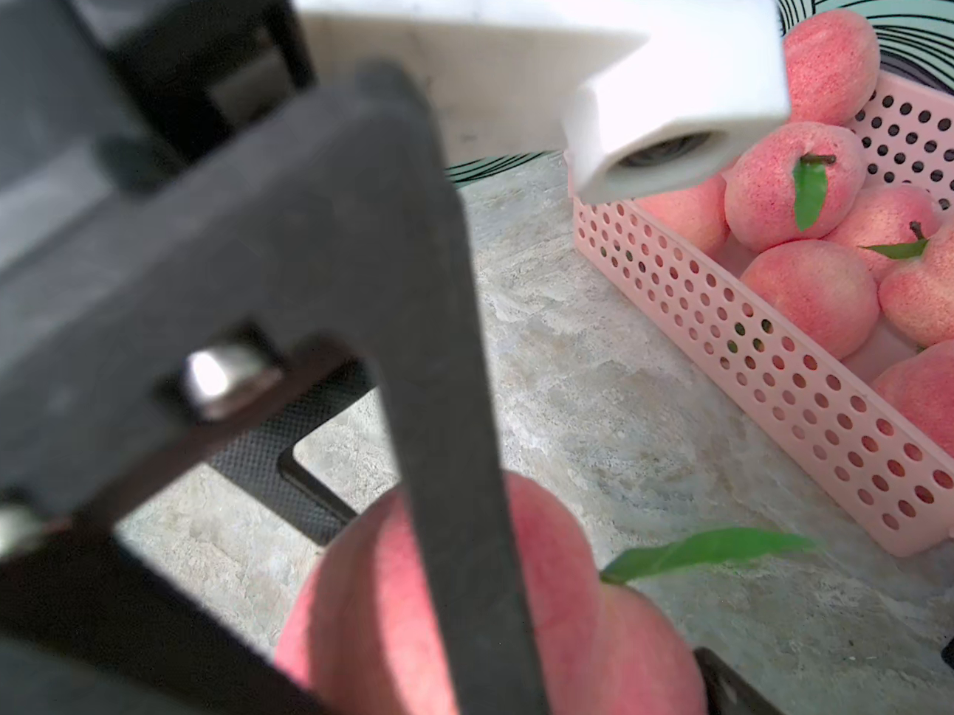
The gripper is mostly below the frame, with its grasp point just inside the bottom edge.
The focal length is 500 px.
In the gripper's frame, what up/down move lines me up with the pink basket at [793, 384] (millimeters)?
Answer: Down: 34 mm
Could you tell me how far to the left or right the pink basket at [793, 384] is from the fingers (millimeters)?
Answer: Right: 199 mm
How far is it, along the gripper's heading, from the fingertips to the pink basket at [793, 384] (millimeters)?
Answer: 194 mm
